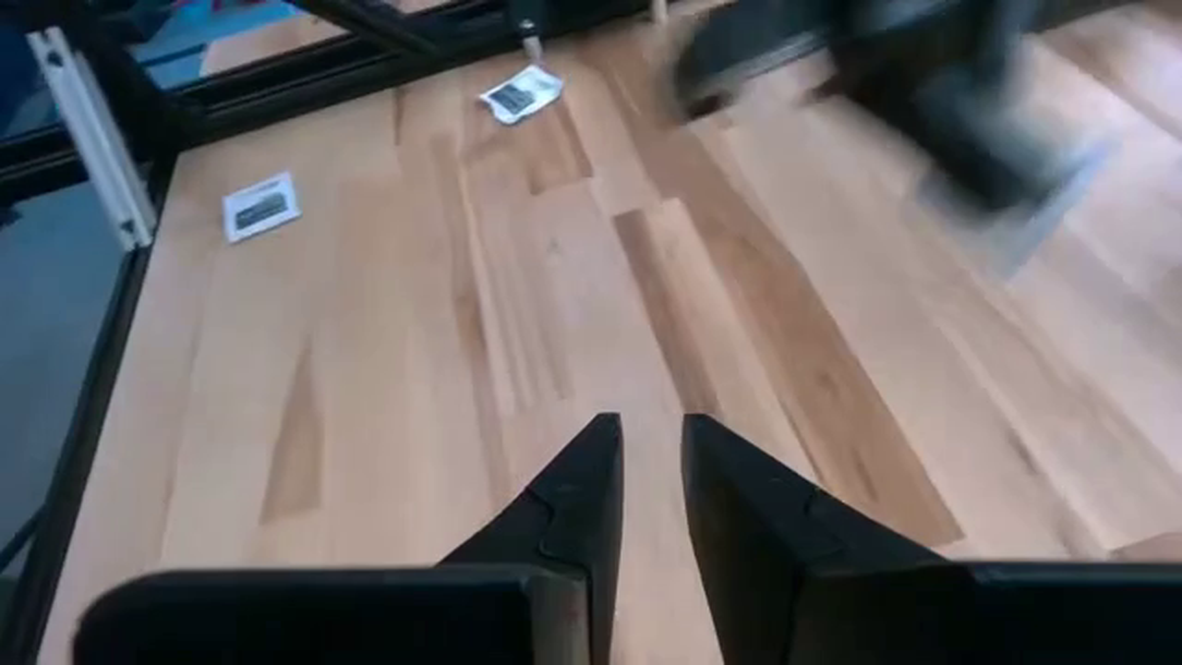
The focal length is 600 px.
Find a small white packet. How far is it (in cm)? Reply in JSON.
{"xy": [514, 100], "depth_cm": 44.7}
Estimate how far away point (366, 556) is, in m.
0.27
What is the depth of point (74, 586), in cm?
28.4
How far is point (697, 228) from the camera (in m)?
0.35
